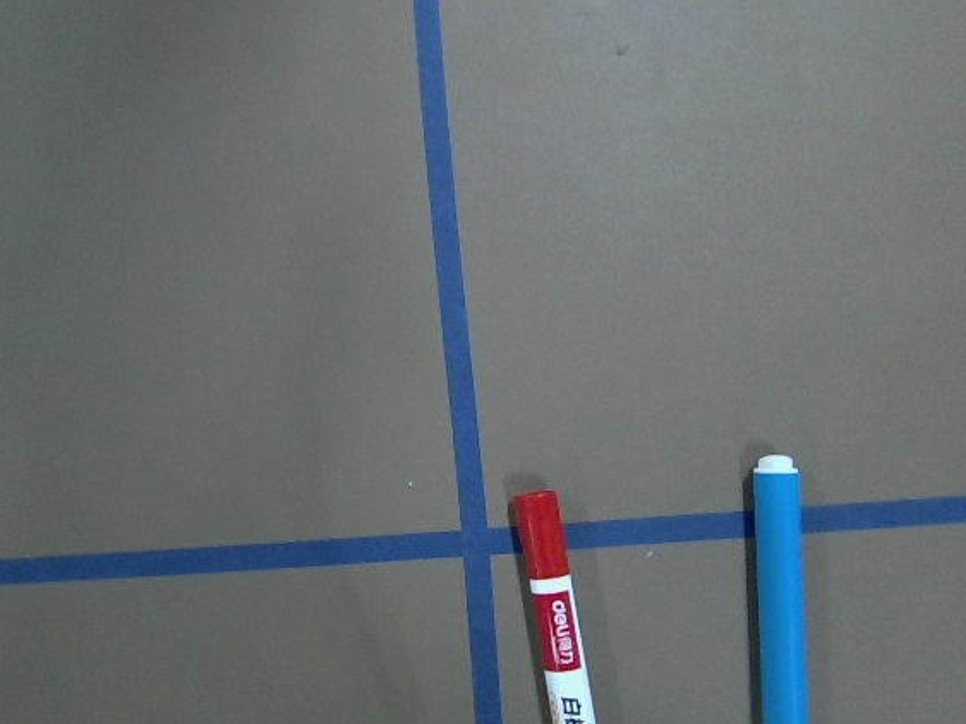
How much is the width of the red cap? roughly 1.6 centimetres
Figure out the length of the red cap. roughly 3.0 centimetres
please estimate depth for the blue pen roughly 28.4 centimetres
